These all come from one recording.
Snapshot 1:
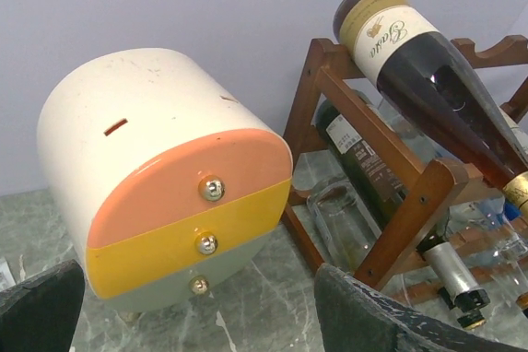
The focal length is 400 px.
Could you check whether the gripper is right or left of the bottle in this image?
left
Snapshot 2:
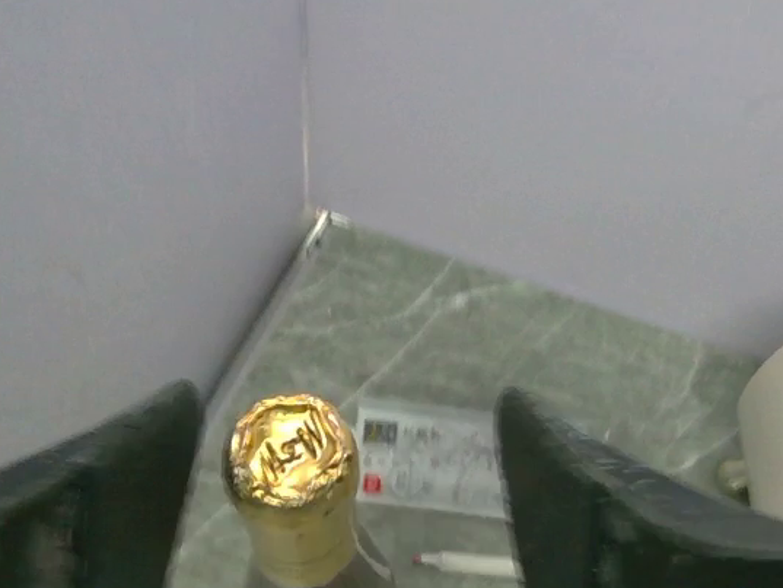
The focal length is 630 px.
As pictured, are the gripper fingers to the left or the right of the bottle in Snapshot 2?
right
